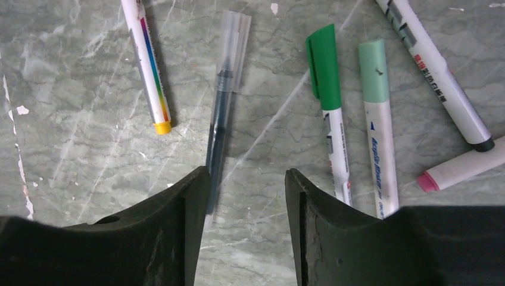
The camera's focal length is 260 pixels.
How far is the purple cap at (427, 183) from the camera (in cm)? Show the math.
Physical size ≈ 1.0 cm
Edge pixels: (421, 175), (432, 190)
Size in the image = √((432 - 421)² + (190 - 175)²) = 19 px
Depth = focal length · physical size / size in the image = 260 · 1.0 / 19 = 13.7 cm
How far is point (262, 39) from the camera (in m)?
0.137
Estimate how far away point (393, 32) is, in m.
0.129
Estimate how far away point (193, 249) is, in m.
0.112
